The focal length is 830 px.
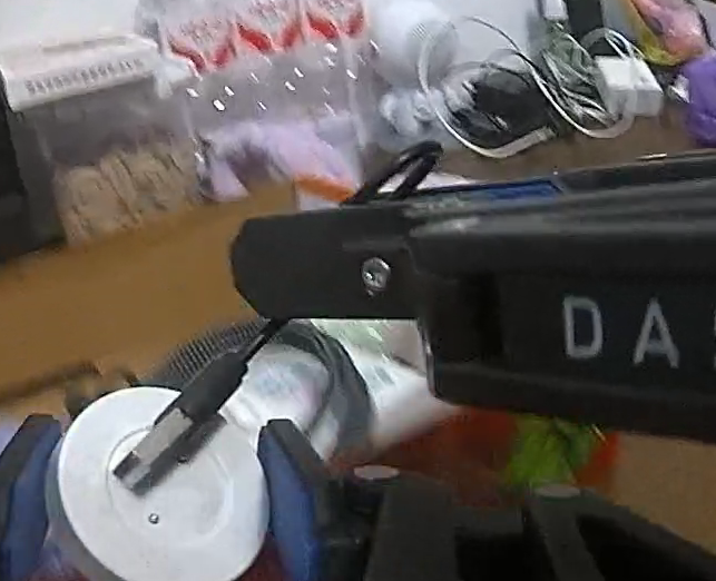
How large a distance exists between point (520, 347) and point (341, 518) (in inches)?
1.42

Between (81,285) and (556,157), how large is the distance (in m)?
0.43

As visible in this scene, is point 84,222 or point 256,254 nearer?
point 256,254

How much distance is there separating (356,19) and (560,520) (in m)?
0.63

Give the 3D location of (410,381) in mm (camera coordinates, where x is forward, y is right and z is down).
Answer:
(303, 20, 33)

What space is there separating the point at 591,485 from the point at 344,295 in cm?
20.2

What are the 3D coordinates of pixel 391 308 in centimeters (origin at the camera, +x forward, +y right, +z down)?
(12.9, 0.5, 0.3)

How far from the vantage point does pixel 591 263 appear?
0.08 meters

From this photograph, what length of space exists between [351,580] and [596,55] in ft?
2.62

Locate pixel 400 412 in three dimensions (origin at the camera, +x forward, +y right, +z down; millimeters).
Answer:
(288, 15, 42)

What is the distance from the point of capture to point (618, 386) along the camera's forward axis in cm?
7.8

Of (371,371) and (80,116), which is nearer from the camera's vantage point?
(371,371)

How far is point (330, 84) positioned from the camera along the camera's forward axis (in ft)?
2.26

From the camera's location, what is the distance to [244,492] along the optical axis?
138 mm

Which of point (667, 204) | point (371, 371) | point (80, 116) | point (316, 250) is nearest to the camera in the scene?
point (667, 204)

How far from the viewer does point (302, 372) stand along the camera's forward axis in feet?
0.94

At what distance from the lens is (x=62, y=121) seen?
49.8 cm

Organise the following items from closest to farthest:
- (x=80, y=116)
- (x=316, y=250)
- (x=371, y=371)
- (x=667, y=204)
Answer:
(x=667, y=204) → (x=316, y=250) → (x=371, y=371) → (x=80, y=116)

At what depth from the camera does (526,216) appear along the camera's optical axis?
8.7 cm

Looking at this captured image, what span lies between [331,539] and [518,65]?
2.436 ft

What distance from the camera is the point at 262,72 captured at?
2.131 ft

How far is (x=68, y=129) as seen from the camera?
19.83 inches
